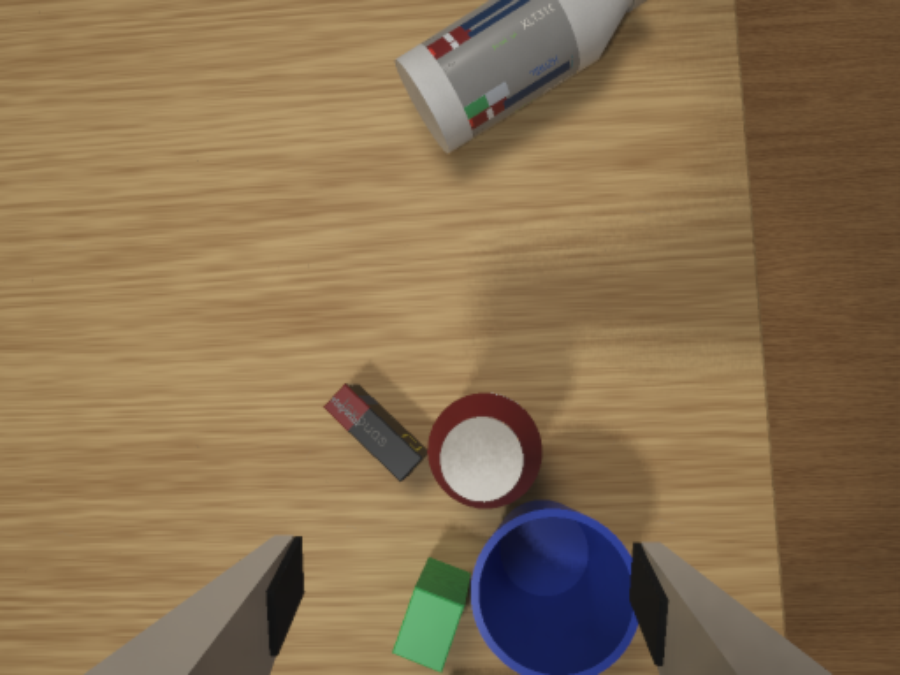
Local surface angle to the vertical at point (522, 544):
90 degrees
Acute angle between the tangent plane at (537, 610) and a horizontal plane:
84 degrees
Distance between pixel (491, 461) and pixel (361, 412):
11.3 cm
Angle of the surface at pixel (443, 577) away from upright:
0 degrees
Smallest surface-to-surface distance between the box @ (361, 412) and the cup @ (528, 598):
5.0 cm
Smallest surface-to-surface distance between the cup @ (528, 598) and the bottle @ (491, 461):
0.7 cm
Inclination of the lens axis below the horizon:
83 degrees
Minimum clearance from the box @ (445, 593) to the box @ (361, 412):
4.5 cm
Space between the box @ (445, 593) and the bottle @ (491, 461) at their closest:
4.8 cm
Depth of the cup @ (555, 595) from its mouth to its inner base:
7.7 cm
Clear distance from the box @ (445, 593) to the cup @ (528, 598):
0.9 cm
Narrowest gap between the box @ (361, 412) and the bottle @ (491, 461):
0.9 cm
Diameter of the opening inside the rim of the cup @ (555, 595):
6.3 cm
